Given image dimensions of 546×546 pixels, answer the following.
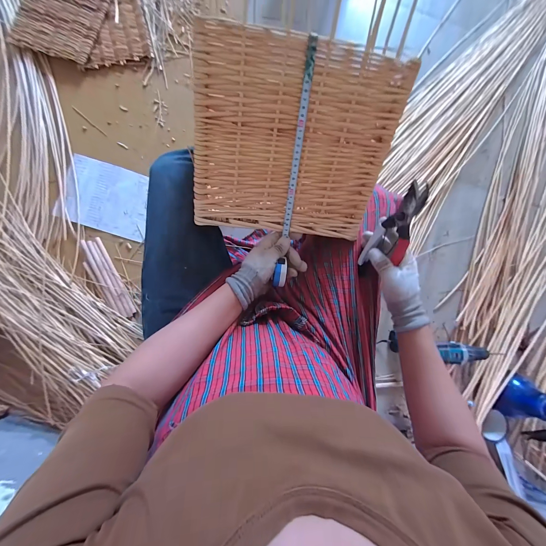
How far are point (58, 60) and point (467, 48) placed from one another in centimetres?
140.4

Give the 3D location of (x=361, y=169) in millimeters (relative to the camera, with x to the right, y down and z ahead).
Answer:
(151, -176, 421)

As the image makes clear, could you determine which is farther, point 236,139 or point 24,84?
point 24,84

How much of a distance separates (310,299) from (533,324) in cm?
88.5

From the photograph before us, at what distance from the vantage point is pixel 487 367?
31.18 inches

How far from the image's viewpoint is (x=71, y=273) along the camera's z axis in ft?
2.502

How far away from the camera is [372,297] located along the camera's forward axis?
477 millimetres

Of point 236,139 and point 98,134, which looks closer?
point 236,139

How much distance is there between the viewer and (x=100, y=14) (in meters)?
0.819

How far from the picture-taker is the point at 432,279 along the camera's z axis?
0.878 metres

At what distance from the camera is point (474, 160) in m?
0.887

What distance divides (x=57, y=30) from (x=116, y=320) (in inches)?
37.33

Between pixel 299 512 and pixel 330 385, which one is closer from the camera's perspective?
pixel 299 512

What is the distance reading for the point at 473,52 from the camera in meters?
0.882

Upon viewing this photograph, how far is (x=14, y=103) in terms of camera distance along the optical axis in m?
0.806

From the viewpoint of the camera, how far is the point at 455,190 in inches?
34.43

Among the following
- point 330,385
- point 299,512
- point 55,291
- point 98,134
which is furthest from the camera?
point 98,134

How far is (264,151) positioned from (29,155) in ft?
2.920

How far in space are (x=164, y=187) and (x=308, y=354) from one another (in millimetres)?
373

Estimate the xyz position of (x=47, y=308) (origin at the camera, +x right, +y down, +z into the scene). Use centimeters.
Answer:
(-66.5, 10.5, 72.9)

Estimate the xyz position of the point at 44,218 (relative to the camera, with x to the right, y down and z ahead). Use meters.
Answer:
(-0.727, -0.173, 0.788)

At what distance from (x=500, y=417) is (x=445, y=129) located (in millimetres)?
942

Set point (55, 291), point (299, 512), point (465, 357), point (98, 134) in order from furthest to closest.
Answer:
point (98, 134), point (55, 291), point (465, 357), point (299, 512)
